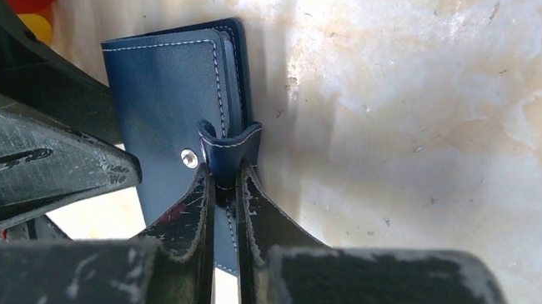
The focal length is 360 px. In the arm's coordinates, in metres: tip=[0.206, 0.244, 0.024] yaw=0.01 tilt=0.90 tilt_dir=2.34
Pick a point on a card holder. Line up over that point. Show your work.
Card holder: pixel (176, 68)
Where the gripper would land: (250, 161)
Offset right in the image ~ -0.017 m
Offset up in the image ~ 0.042 m
Image right, in the arm's axes = (cos(yaw), sin(yaw)) = (cos(0.01), sin(0.01)) = (1.000, 0.010)
Image up, in the arm's axes = (-sin(yaw), cos(yaw)) = (-0.010, 1.000)
Move = offset right * image right + offset up * image up = -0.017 * (1.000, 0.010) + 0.042 * (-0.010, 1.000) = (-0.017, 0.042) m
Target = tip + move = (0.206, 0.244) + (-0.017, 0.042) = (0.189, 0.286) m
Distance to move = sqrt((-0.017)**2 + 0.042**2) = 0.045 m
Lined up before the move (within 0.02 m)? 0.045 >= 0.02, so no
